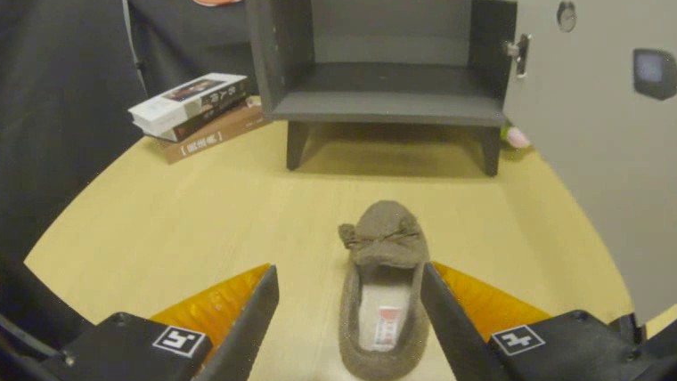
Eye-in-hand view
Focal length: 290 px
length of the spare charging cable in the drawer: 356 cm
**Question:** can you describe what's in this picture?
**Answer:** a brown slipper-style shoe with a bow sits between two orange and black gripper fingers, with an open grey cabinet and a stack of books behind it.

**Question:** Please report the distance between the lens and the wooden table at 167,226.
**Answer:** About 38.6 centimeters

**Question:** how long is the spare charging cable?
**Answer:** 356 cm

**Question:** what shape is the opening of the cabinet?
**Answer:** rectangular

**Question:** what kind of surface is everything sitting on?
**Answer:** a light wood-look tabletop

